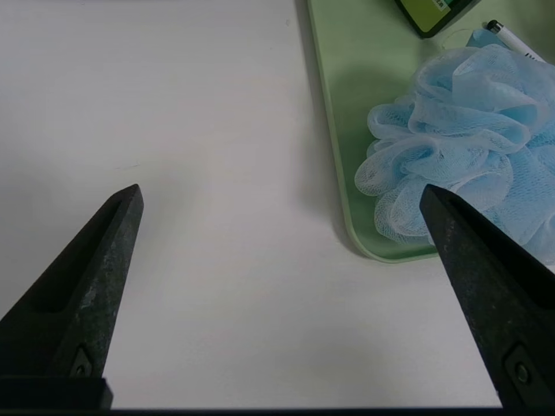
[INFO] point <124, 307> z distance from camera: 9.7 in
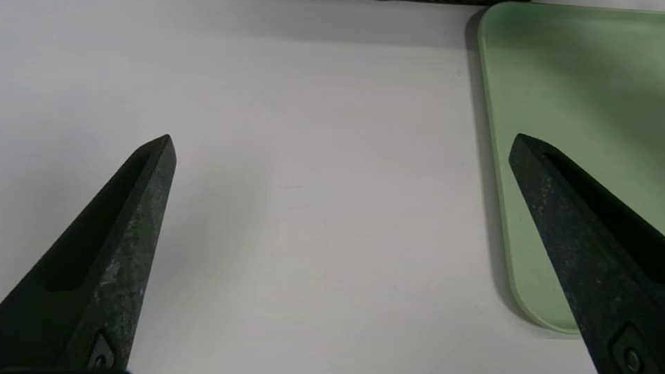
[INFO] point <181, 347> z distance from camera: 11.3 in
